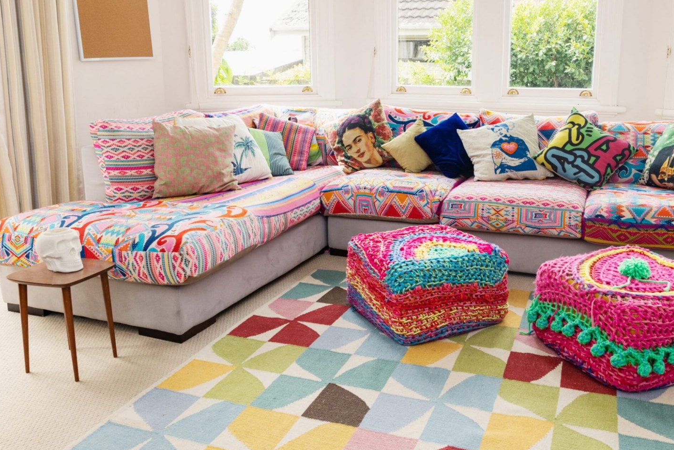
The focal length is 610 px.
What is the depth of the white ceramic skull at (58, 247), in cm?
228.9
